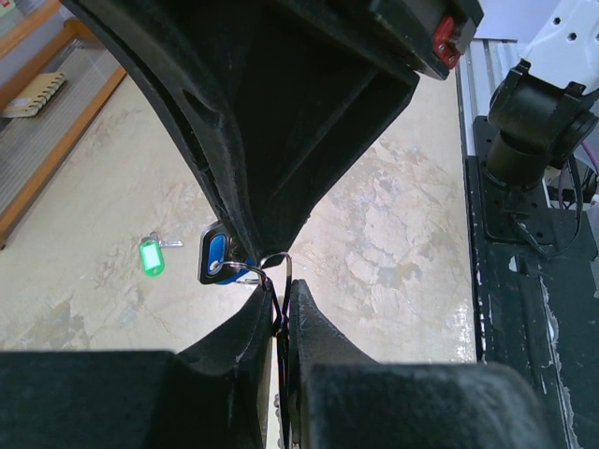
The estimated depth of the point at (148, 323) from the camera is 38 cm.
The estimated depth of the point at (349, 250) from the camera is 41 cm.
The estimated depth of the point at (522, 76) from the camera is 32 cm.
The estimated depth of the point at (32, 256) from the camera is 44 cm.
The estimated depth of the point at (321, 56) from the camera is 9 cm.
The estimated depth of the point at (135, 123) from the camera is 56 cm.
